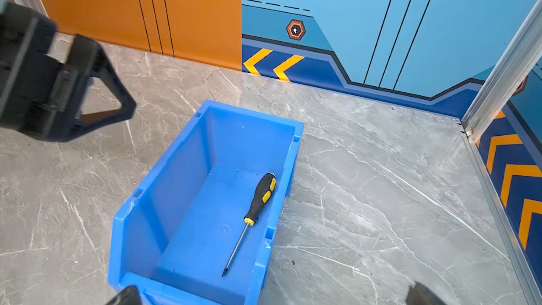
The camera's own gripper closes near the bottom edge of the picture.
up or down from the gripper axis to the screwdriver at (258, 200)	Down.
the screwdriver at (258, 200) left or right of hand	Left.
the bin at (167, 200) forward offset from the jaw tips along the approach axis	0.202 m.
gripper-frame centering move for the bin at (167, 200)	Left 0.128 m and down 0.114 m.
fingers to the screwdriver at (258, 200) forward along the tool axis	0.255 m.
